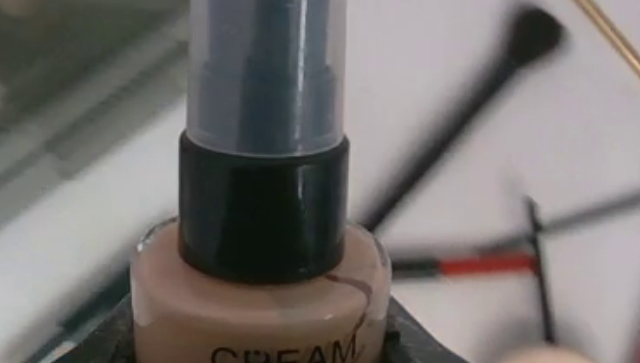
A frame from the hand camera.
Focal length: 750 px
Taking depth into account, the spot at pixel [561, 191] and the spot at pixel [11, 304] are 32 centimeters apart.
The range from the camera to the spot at pixel [356, 157] is 43 centimeters.
From the viewpoint of this photo, the spot at pixel [11, 304] is 37 centimeters away.
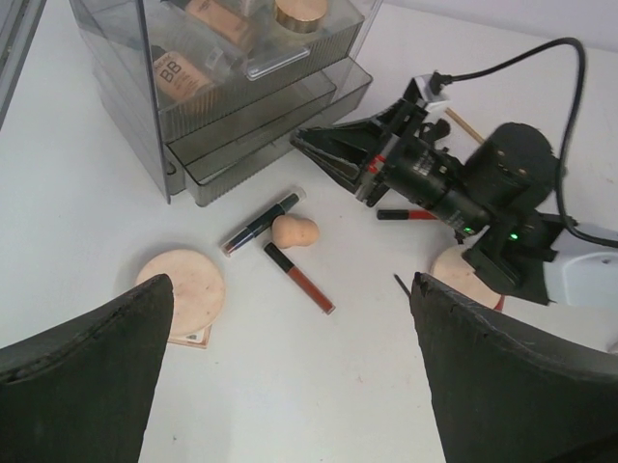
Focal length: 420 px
Taking depth into account, the spot at pixel [12, 274] and the spot at pixel [360, 279] are 37 centimeters apart.
The range from the camera to the spot at pixel [583, 171] is 65 centimeters.
From the viewpoint of this photo, the spot at pixel [12, 274] is 40 centimeters away.
